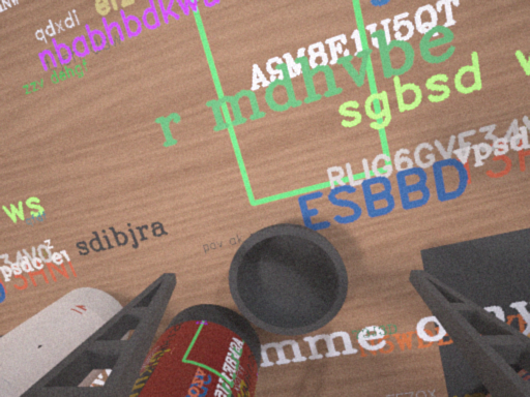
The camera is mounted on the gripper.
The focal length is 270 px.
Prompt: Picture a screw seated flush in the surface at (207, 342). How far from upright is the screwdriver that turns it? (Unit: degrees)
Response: 90°

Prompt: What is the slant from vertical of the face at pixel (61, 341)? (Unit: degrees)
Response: 0°

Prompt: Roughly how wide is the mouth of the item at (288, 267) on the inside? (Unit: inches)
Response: 1.9 inches

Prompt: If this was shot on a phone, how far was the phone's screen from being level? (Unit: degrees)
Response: 13°

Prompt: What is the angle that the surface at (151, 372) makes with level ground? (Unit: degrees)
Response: 90°

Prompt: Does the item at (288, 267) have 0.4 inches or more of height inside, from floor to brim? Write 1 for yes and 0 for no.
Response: 1

